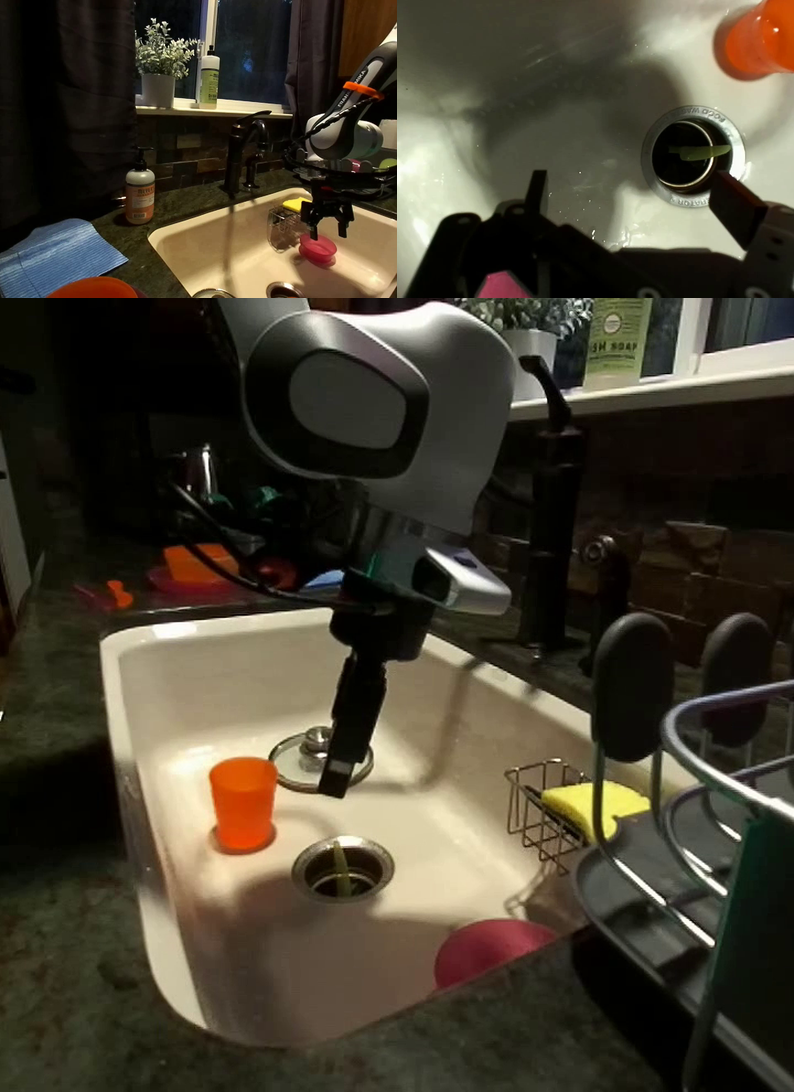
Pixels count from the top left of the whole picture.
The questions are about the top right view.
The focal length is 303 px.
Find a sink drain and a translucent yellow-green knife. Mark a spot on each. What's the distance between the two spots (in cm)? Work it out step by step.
Sink drain: pixel (650, 160), depth ≈ 33.7 cm
Translucent yellow-green knife: pixel (700, 153), depth ≈ 33.7 cm
Offset in the image plane ≈ 5.6 cm
Depth offset = 33.7 - 33.7 = 0.0 cm
Total distance = √(offset in the image plane² + depth offset²) = √(5.6² + 0.0²) = 5.6 cm
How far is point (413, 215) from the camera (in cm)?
33.0
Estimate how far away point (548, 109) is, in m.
0.330
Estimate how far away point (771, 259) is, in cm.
8.3
